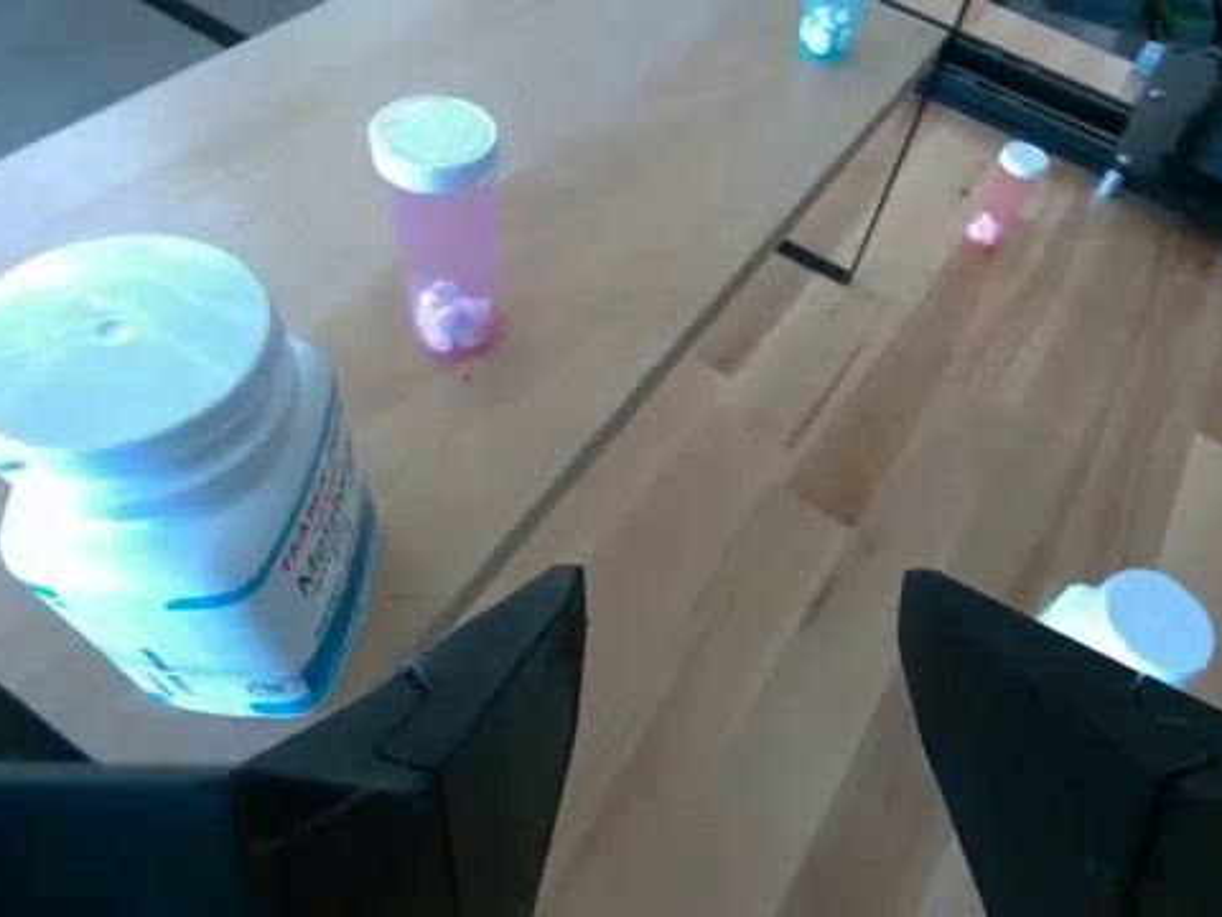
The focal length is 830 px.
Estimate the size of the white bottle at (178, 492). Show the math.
Actual size ≈ 8.6 cm
Opposite edges: (70, 245), (276, 714)
Apparent size = sqrt((276 - 70)^2 + (714 - 245)^2) = 512 px
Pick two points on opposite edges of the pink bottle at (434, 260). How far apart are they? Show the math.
Actual size ≈ 6.3 cm
Opposite edges: (434, 98), (434, 352)
Apparent size = 352 - 98 = 254 px
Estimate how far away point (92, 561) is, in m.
0.114
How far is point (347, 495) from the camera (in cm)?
15.0
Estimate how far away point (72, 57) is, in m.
1.790
